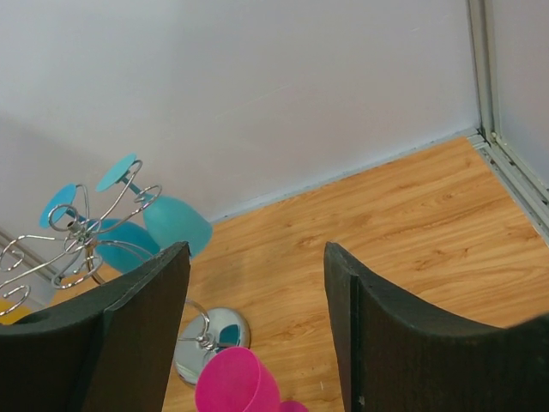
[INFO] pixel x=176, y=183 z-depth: 87.1 cm.
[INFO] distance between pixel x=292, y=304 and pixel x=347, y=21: 50.3 cm.
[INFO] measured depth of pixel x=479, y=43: 64.7 cm.
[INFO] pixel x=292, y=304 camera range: 64.5 cm.
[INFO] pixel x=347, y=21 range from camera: 64.3 cm.
